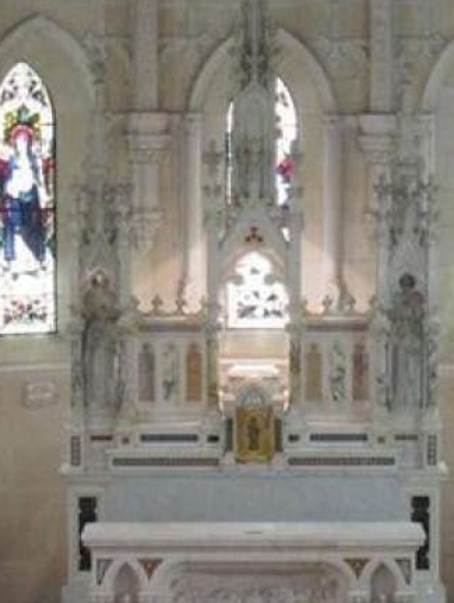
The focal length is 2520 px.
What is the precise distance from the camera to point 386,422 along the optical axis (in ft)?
79.2

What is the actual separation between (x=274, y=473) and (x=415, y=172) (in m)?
3.52

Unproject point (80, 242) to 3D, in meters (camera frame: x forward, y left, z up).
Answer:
(24.13, 1.40, 0.57)

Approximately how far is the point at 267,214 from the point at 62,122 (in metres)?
3.30

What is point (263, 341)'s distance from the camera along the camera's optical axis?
2598 centimetres

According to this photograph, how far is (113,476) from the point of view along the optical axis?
2407 centimetres

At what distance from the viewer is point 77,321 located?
24.1 meters

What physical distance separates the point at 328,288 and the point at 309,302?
9.9 inches

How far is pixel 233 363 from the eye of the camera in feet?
83.2

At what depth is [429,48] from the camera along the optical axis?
85.0 feet

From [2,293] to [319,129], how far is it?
3713mm

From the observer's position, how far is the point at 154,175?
26133mm

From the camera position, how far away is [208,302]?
79.0 feet

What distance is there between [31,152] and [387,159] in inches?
145

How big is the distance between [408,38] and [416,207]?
257cm

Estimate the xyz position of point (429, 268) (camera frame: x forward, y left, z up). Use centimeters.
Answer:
(2542, -204, 33)

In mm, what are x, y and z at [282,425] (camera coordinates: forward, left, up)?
(23978, -531, -1175)

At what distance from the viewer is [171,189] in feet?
86.4
